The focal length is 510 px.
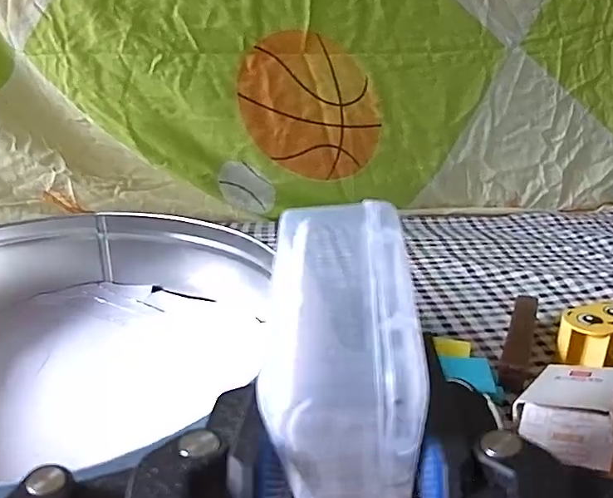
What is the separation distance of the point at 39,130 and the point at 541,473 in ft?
1.811

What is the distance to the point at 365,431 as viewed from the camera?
2.99 inches

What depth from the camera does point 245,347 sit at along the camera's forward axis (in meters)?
0.283

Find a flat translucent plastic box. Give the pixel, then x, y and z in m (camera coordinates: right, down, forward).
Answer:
[344,365], at (0.006, 0.018, 0.077)

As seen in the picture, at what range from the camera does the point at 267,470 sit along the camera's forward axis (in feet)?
0.264

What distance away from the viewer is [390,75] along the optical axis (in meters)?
0.512

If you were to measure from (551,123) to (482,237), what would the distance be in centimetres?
18.6

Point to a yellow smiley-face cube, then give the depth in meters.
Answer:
[598, 332], 0.255 meters

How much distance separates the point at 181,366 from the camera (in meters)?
0.271

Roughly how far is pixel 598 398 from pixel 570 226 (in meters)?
0.426

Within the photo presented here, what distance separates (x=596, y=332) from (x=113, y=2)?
19.66 inches

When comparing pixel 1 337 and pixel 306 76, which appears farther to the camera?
pixel 306 76

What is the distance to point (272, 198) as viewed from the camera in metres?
0.557

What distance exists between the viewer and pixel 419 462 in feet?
0.272

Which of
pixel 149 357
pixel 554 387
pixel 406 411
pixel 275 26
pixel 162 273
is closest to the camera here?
pixel 406 411

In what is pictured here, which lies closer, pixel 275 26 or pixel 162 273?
pixel 162 273

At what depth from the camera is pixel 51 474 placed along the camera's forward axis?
7.1cm

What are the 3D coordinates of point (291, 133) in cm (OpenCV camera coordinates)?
(-1.6, -11.9, 51.9)

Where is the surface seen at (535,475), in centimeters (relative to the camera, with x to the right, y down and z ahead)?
(3.5, 3.6, 6.9)
